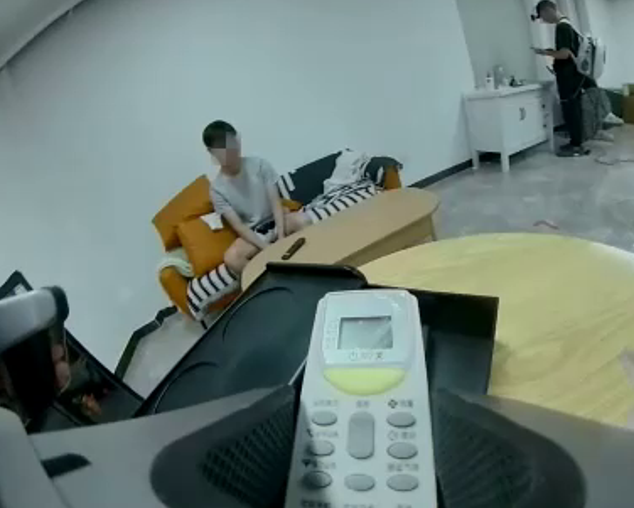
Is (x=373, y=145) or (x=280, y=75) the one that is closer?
(x=280, y=75)

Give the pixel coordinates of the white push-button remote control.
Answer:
(358, 444)

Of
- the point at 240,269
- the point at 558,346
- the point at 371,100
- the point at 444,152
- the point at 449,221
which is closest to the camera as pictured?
the point at 558,346

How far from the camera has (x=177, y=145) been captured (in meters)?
1.85

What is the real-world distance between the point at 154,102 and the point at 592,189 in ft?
11.41

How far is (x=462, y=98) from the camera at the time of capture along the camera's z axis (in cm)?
215.3

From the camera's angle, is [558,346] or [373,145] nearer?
[558,346]

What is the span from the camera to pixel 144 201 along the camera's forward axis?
1.93 m

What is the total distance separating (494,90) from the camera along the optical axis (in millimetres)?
1831

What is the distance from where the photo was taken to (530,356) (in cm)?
15.8

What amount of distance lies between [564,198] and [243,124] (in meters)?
2.56

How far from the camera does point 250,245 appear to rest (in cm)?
157.6

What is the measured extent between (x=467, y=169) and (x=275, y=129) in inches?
81.70

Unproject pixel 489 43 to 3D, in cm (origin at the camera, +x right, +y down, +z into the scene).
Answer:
(184.2, -245.4, 200.4)

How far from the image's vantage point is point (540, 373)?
143mm

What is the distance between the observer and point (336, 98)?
197.2 cm

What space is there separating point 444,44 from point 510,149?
124.5 centimetres

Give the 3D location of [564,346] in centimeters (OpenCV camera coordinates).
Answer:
(20.5, 7.9, 14.6)
